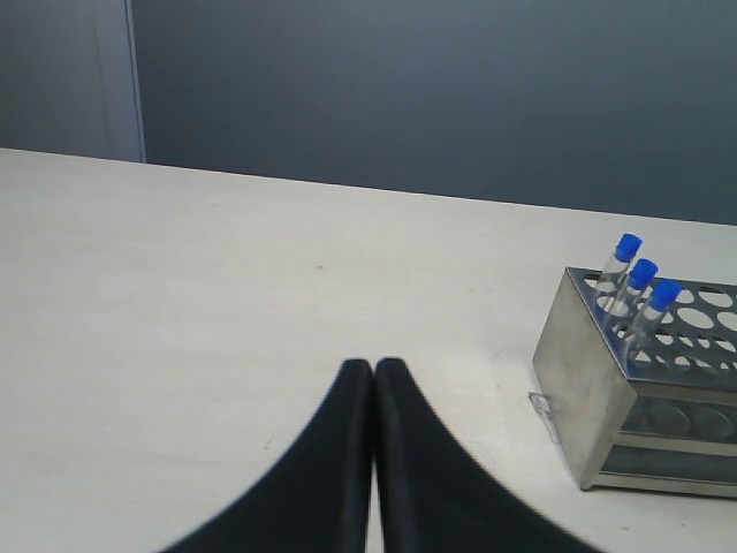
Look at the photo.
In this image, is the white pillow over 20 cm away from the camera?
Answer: I don't see any white pillow in this image.
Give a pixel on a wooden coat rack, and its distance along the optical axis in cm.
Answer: I don't see any wooden coat rack in this image.
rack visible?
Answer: Yes
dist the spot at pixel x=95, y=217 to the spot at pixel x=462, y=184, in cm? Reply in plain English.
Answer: That's roughly 62.3 cm.
